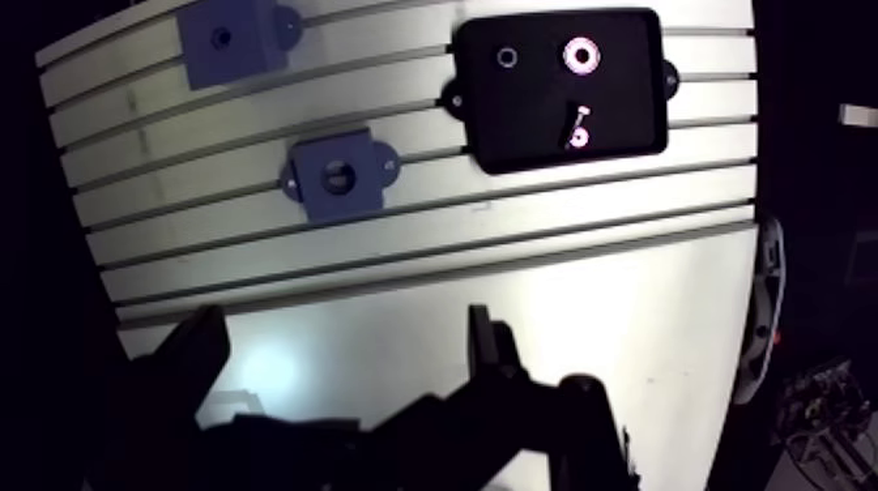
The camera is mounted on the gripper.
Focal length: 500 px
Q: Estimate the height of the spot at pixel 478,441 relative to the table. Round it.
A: It's 40 cm up.
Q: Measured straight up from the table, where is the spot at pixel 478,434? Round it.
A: Its height is 40 cm.
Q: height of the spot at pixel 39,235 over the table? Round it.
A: It's 4 cm up.
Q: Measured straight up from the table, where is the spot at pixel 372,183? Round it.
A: Its height is 2 cm.
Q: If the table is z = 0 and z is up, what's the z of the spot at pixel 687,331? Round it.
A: Its height is 0 cm.
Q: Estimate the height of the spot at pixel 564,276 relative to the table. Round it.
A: It's 0 cm up.
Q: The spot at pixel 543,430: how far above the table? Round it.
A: Its height is 38 cm.
